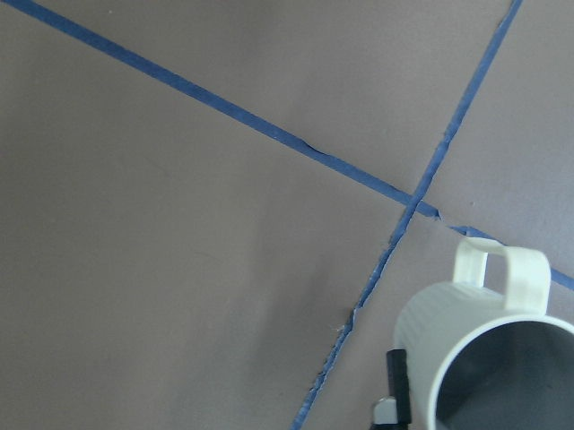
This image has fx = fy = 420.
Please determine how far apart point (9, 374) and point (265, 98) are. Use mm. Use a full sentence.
Point (265, 98) lies at a distance from point (9, 374) of about 304 millimetres.
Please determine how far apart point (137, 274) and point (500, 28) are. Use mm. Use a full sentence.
Point (500, 28) lies at a distance from point (137, 274) of about 363 millimetres.
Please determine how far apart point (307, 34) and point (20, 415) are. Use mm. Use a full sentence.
Point (20, 415) lies at a distance from point (307, 34) of about 387 millimetres.
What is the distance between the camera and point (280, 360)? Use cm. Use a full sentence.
Point (280, 360) is at a depth of 36.8 centimetres.
